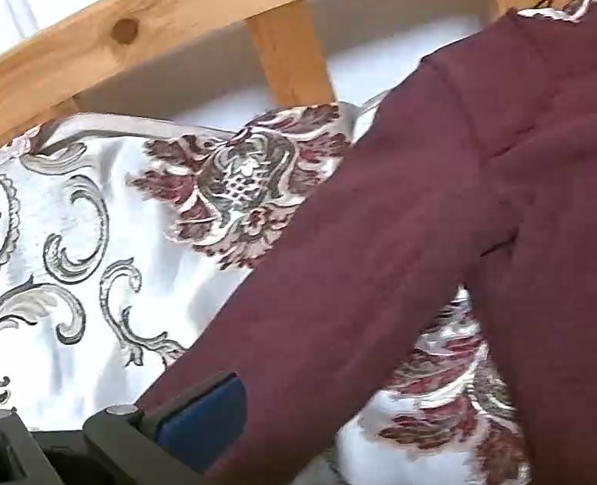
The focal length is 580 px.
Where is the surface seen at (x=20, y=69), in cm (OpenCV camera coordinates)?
(-21.9, -12.7, 39.2)

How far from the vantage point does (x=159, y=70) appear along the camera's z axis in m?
0.429

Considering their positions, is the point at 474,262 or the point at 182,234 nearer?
the point at 474,262

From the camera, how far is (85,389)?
31.7 cm

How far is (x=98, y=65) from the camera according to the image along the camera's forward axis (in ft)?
1.310

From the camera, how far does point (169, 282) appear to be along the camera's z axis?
0.367 metres

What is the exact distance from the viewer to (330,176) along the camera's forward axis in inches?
14.25

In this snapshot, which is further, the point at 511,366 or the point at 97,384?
the point at 97,384

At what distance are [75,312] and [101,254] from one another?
4.3cm

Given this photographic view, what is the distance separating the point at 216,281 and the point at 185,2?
19.8cm

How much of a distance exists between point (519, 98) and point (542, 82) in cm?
2.4

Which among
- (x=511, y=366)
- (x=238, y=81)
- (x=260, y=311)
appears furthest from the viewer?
(x=238, y=81)

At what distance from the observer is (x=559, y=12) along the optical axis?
15.20 inches

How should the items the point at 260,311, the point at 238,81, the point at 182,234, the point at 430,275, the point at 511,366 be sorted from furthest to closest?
the point at 238,81 → the point at 182,234 → the point at 260,311 → the point at 430,275 → the point at 511,366

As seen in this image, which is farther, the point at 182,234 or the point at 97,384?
the point at 182,234

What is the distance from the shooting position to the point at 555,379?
0.218 meters

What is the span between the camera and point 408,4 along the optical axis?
0.427 metres

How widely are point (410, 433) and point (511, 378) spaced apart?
0.051 meters

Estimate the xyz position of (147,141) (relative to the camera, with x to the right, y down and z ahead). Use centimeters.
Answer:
(-11.4, -7.3, 41.5)

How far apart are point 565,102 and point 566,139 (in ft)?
0.123

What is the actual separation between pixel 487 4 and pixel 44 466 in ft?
1.498

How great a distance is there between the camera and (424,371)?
0.256 meters

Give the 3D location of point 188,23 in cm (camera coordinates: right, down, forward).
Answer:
(-8.5, -15.5, 39.2)
